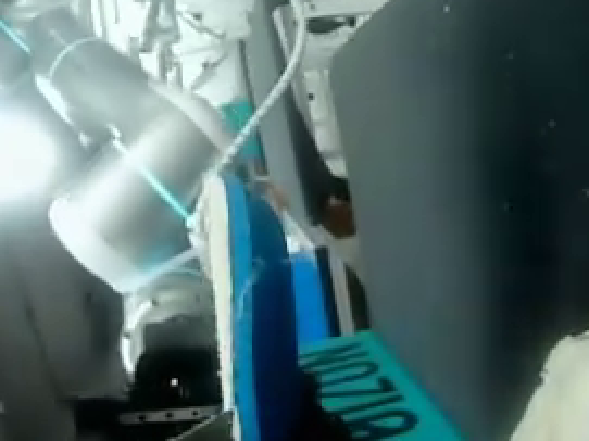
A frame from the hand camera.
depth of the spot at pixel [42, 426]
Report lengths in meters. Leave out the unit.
3.61
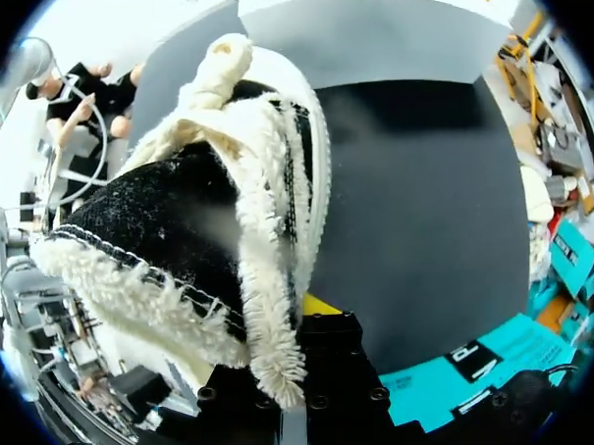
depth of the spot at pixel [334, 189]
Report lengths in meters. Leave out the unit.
0.23
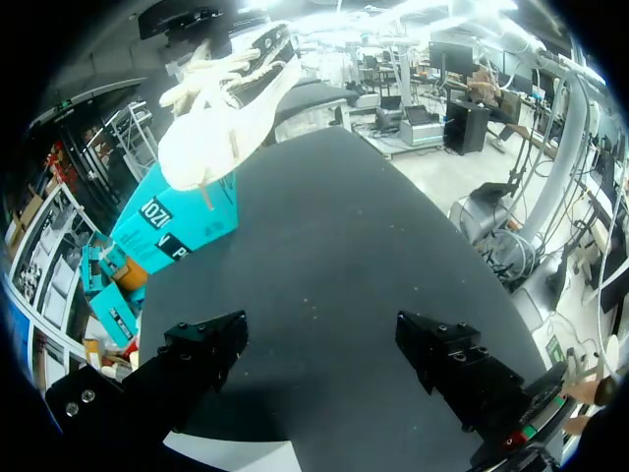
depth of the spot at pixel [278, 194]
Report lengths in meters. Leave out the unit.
0.46
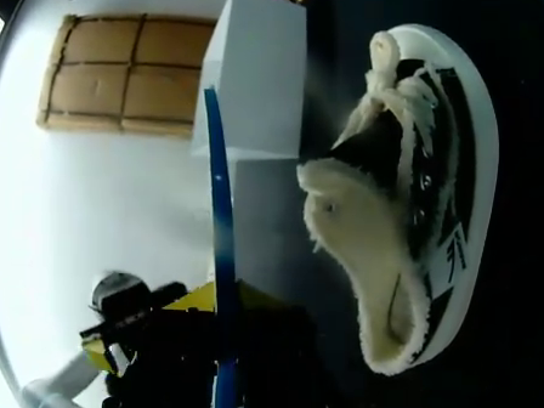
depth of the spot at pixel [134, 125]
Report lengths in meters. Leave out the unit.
1.24
